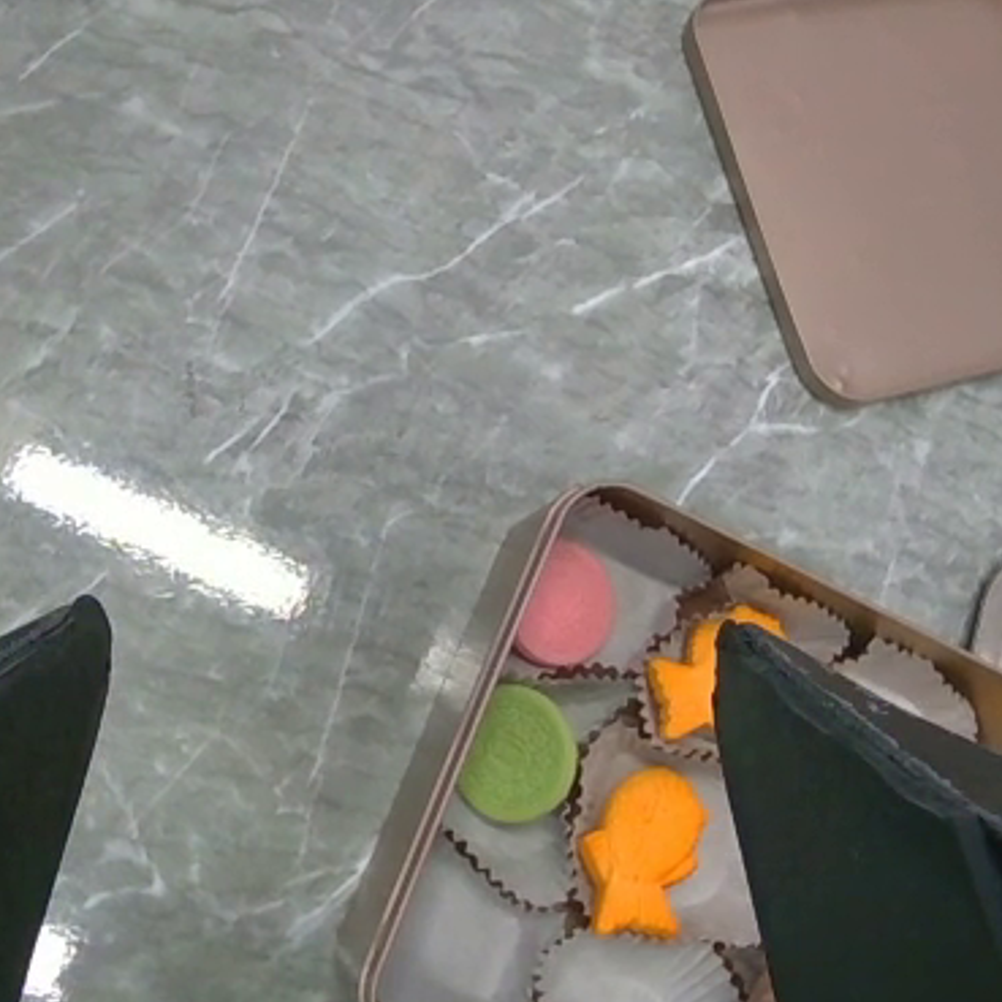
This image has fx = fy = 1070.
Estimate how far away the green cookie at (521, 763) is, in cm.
34.6
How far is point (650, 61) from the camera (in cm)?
43.8
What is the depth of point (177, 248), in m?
0.377
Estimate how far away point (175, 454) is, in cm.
36.3
